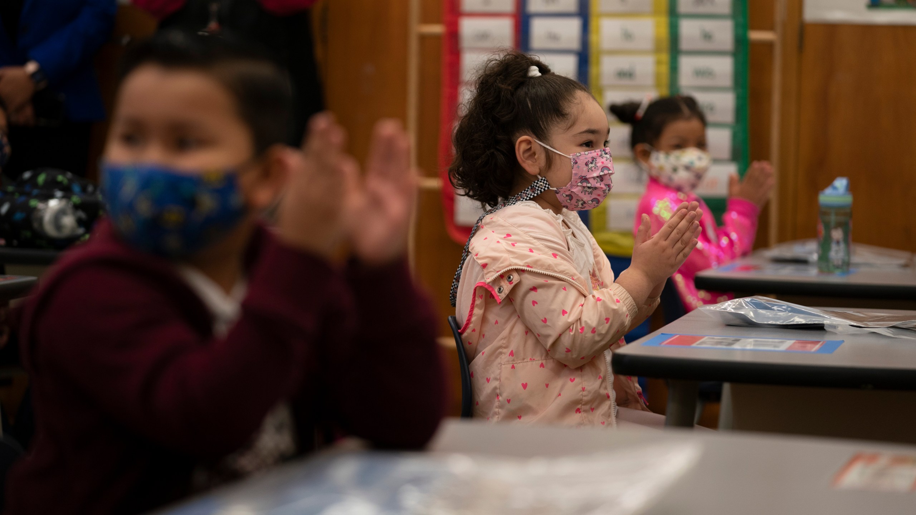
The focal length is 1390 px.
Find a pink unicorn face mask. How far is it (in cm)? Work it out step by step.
Position in the image: (586, 178)
Edges: (573, 210), (599, 148)
Span in pixels = sqrt((599 - 573)^2 + (210 - 148)^2) = 67 px
Actual span ≈ 9.6 cm
Distance = focal length * actual span / span in pixels = 1390 * 9.6 / 67 = 199.2 cm
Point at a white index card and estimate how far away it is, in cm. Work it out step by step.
Position in the image: (627, 70)
Edges: (601, 70), (654, 70)
Span in pixels = 654 - 601 = 53 px
Actual span ≈ 12.0 cm
Distance = focal length * actual span / span in pixels = 1390 * 12.0 / 53 = 314.7 cm
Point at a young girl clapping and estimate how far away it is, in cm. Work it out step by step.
Position in the image: (548, 253)
Edges: (526, 55), (567, 423)
Span in pixels = sqrt((567 - 526)^2 + (423 - 55)^2) = 370 px
Actual span ≈ 49.6 cm
Distance = focal length * actual span / span in pixels = 1390 * 49.6 / 370 = 186.3 cm
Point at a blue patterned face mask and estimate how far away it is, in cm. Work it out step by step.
Position in the image: (171, 207)
Edges: (103, 198), (243, 214)
Span in pixels = sqrt((243 - 103)^2 + (214 - 198)^2) = 141 px
Actual span ≈ 13.0 cm
Distance = focal length * actual span / span in pixels = 1390 * 13.0 / 141 = 128.2 cm
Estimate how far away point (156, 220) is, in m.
1.282
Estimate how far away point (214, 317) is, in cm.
131.5
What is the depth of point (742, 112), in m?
3.110
